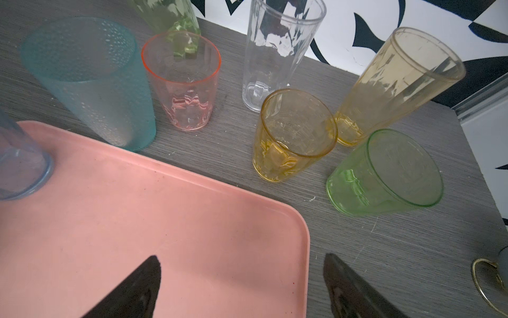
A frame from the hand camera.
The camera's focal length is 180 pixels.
**To hold on to the frosted teal tumbler at <80, 54> with a single half-width crop, which side should I cut away, right or left?**
right

**Coming at the short green tumbler at <373, 173> from the same side as the frosted teal tumbler at <80, 54>: is that the left or right in the camera image?**
left

**Once the photo is flipped top to bottom, which side of the frame holds the short green tumbler at <373, 173>, right or left?**
right

**Suppose the gripper picks items starting from the bottom of the frame and working up. Which of the frosted teal tumbler at <80, 54> or the short green tumbler at <373, 173> does it pick second?**
the frosted teal tumbler

